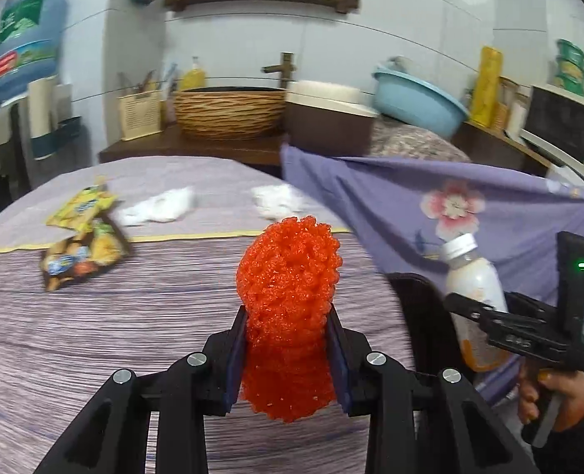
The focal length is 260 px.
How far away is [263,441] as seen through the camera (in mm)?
134

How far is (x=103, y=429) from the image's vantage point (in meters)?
0.042

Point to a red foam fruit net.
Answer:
[289,296]

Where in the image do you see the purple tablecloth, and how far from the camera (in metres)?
(78, 342), 0.158 metres

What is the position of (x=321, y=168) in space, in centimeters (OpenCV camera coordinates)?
(7.3, -16.9, 61.4)

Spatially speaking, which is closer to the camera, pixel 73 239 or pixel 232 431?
pixel 232 431

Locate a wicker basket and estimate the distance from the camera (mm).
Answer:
(228, 109), 581 mm

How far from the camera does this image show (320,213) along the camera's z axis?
0.390m

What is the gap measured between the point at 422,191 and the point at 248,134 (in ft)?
1.575

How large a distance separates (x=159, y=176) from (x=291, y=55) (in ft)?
2.267

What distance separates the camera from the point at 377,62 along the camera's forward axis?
83.2cm

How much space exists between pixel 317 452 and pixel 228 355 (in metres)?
0.126

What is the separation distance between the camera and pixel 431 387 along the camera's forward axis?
0.065 meters

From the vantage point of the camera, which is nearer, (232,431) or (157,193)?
(232,431)

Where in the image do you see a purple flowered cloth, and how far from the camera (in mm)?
(474, 217), 500 mm

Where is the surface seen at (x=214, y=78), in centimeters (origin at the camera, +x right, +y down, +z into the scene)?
(-31.3, -65.9, 87.5)

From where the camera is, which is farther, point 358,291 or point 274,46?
point 274,46

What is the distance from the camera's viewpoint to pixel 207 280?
0.253 metres

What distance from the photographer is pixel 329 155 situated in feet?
2.000

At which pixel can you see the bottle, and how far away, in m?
[474, 296], 0.186 m

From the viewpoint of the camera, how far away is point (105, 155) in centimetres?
59.2

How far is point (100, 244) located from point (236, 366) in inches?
10.52
